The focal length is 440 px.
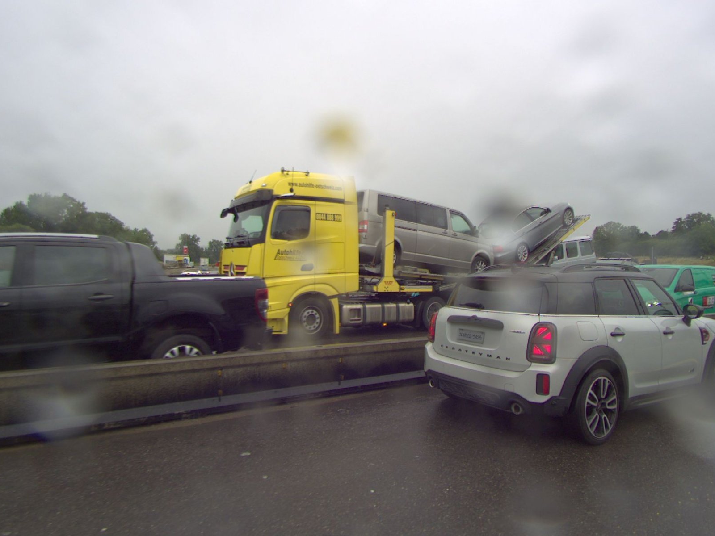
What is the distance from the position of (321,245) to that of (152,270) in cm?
502

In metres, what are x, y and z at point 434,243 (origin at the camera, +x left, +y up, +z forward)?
(-1.99, 0.61, 11.54)

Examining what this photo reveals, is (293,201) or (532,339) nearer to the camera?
(532,339)

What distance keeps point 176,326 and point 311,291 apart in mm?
4677

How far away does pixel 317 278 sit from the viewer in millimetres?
9626

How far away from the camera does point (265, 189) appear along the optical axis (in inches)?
403

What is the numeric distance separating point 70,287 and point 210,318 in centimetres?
158

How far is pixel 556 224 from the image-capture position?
15165mm

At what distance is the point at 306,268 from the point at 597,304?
6262mm

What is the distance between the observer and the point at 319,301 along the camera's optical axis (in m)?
9.60

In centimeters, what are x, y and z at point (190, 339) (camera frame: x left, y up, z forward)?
(204, -84, 527)

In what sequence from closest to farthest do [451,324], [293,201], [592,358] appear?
[451,324], [592,358], [293,201]

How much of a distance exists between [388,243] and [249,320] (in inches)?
234

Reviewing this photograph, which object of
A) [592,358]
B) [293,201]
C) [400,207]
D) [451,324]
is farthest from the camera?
[400,207]

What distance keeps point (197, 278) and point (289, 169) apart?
4.74 meters

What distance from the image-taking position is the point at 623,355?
14.1 ft

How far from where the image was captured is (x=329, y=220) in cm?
976

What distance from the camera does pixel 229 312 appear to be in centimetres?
560

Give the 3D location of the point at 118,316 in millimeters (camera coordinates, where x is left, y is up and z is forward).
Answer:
(2511, -494, 4516)

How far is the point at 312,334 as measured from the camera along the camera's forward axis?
32.2 feet

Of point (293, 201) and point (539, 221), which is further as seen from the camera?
point (539, 221)

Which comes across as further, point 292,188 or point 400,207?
point 400,207

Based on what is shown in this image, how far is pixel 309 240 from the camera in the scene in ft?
31.3
